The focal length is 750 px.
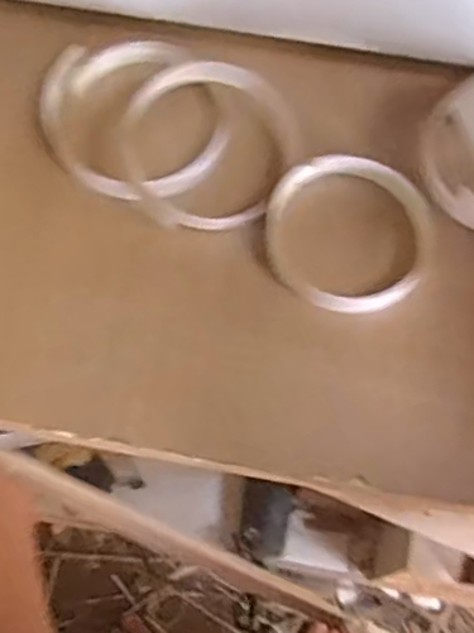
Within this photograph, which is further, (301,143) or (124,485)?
(124,485)

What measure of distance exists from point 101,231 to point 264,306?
14.2cm

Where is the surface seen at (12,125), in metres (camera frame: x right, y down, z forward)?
(-0.186, -0.157, 0.622)

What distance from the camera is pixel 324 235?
577 millimetres

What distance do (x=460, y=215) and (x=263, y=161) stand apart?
0.158 m

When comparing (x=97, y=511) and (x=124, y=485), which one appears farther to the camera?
(x=124, y=485)

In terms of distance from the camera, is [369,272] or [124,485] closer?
[369,272]

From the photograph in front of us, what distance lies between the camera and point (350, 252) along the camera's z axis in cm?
57.7

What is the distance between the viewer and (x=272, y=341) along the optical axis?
572mm

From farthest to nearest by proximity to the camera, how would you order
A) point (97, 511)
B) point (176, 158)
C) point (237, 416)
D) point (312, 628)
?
1. point (312, 628)
2. point (176, 158)
3. point (237, 416)
4. point (97, 511)

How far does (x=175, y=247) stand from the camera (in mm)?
583

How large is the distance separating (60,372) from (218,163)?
21.3 cm

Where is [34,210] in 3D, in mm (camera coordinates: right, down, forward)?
(-162, -85, 599)

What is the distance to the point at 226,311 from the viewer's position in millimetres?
574

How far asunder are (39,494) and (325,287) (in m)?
0.270

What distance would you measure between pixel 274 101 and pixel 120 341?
0.223m

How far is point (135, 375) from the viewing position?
22.17 inches

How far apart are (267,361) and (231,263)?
0.080 metres

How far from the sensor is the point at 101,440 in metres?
0.535

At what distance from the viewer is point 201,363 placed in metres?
0.569

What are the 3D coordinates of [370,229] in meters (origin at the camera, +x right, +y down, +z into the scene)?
(0.101, -0.065, 0.579)

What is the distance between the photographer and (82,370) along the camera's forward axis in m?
0.559

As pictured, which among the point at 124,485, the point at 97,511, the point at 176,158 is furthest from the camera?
the point at 124,485
